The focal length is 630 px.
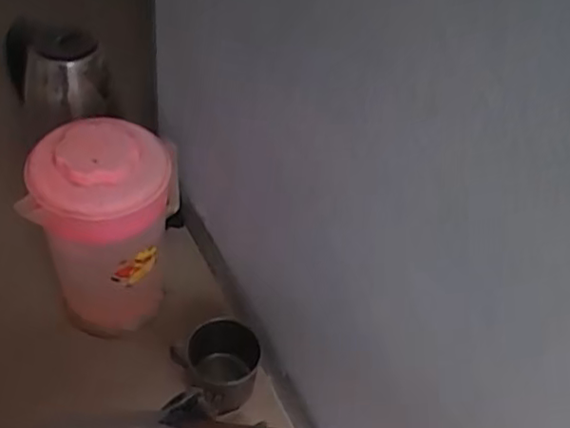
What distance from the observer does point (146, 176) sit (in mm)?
681

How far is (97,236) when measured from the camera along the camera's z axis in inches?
26.14

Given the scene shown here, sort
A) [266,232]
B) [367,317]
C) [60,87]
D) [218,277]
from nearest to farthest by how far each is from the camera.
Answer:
[367,317], [266,232], [218,277], [60,87]

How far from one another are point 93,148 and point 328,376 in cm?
36.3

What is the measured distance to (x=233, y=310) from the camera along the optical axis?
0.887 meters

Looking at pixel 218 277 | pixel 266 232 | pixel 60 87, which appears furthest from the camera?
pixel 60 87

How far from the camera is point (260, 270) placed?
735 mm

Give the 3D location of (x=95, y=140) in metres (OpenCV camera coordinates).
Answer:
(-0.215, -0.084, 0.706)

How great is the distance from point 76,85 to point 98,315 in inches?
15.54

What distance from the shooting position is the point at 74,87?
998 millimetres

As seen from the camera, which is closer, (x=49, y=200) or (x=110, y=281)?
(x=49, y=200)

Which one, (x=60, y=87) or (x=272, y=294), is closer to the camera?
(x=272, y=294)

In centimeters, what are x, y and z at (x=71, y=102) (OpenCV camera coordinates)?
(-35.1, -18.4, 102.3)

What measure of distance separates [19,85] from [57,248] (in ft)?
1.729

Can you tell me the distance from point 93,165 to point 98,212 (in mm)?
52

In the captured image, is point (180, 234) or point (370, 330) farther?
point (180, 234)

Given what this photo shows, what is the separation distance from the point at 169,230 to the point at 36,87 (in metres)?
0.387

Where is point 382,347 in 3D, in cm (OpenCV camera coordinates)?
(9.5, 13.0, 61.5)

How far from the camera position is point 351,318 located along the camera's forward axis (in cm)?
62.5

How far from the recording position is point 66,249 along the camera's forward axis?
2.320 ft

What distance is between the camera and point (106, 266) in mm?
719

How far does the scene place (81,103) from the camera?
40.45 inches

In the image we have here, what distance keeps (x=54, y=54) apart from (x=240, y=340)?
51.2 cm
